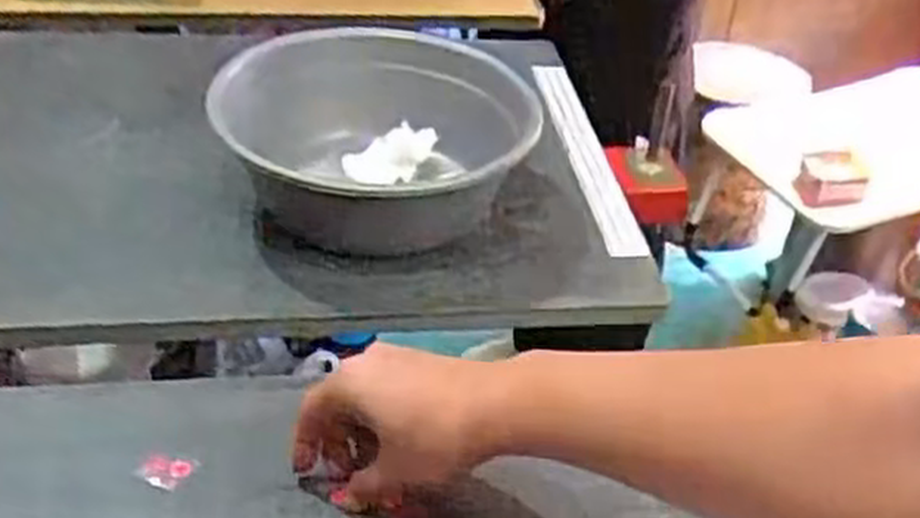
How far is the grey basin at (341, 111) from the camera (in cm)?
82.3
